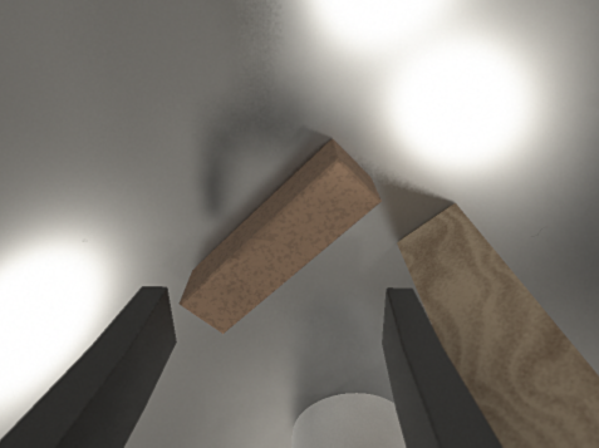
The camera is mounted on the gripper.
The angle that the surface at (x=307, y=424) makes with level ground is 87 deg.
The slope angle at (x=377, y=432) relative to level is 88 deg.
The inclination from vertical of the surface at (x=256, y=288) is 90 deg.
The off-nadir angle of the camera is 29 deg.
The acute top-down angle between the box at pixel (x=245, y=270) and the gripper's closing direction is 44 deg.
